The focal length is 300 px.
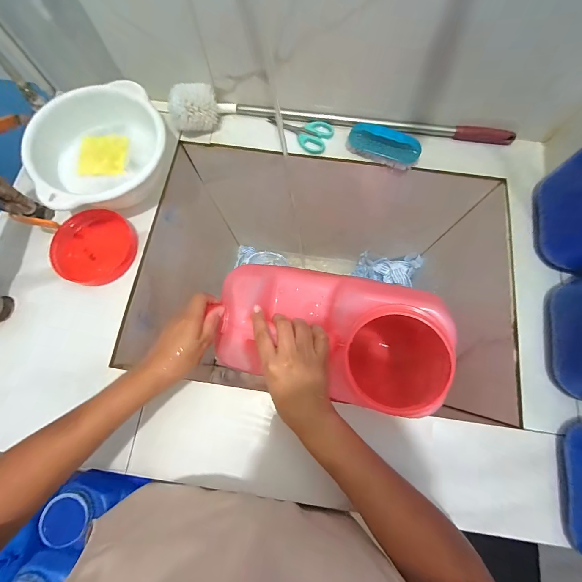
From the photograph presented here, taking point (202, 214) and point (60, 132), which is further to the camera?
point (202, 214)

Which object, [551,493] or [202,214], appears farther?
[202,214]

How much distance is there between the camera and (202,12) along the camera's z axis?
16.98 inches

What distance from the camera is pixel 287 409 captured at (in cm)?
32.9

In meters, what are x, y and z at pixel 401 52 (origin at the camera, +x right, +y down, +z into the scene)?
(0.163, -0.352, 0.437)

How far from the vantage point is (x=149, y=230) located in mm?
502

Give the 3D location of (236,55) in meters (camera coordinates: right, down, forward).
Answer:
(-0.089, -0.384, 0.483)

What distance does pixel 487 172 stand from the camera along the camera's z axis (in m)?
0.52

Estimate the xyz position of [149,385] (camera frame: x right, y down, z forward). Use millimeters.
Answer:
(-158, 107, 333)

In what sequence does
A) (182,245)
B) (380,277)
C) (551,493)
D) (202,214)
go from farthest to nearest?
(380,277)
(202,214)
(182,245)
(551,493)

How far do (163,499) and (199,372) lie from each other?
1.662ft

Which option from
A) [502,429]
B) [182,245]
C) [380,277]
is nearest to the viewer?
[502,429]

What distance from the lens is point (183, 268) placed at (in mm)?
619

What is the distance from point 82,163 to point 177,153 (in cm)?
15.2

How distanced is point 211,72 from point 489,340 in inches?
25.55

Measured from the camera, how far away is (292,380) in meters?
0.33

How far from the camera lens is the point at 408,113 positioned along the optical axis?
0.52 m

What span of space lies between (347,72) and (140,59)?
36.3 centimetres

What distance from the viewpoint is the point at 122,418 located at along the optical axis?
32.0 centimetres

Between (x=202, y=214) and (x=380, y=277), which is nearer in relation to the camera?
(x=202, y=214)

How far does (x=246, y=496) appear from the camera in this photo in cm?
37.6

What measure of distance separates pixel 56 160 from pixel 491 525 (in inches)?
35.03

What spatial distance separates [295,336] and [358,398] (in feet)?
0.34
